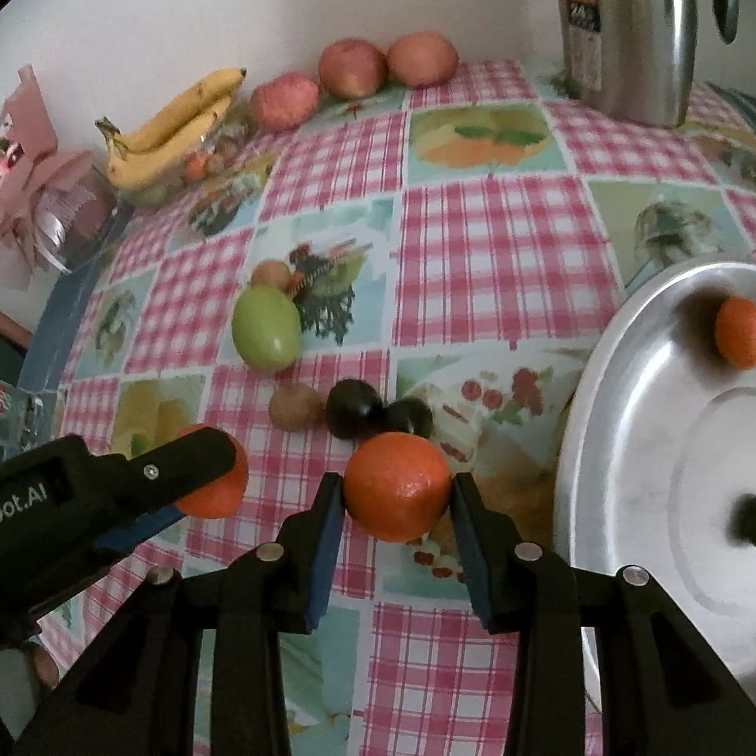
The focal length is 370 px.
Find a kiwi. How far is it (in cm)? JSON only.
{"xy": [295, 406], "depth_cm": 17.1}
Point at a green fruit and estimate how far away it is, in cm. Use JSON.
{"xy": [265, 328], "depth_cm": 17.7}
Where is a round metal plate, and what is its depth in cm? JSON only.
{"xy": [635, 367], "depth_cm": 13.6}
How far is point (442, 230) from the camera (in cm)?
20.6
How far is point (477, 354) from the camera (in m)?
0.17
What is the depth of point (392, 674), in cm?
13.0
